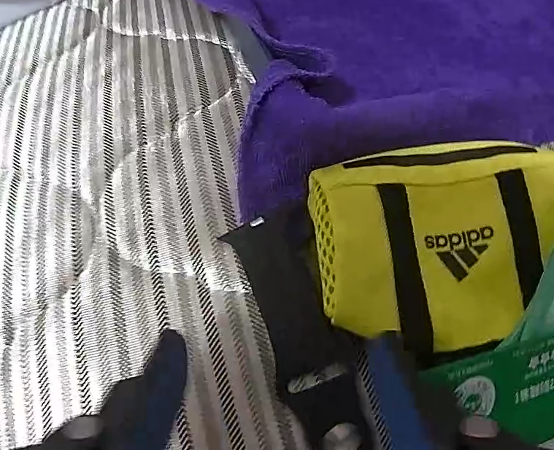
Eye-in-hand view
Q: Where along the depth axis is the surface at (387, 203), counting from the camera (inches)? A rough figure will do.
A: 6 inches
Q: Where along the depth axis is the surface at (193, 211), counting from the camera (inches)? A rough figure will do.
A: 7 inches
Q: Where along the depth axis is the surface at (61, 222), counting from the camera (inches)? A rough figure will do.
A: 7 inches
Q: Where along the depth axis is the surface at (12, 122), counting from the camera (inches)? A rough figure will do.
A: 8 inches
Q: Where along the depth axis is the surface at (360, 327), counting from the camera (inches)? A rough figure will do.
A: 5 inches
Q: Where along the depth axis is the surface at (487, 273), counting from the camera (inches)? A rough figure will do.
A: 6 inches
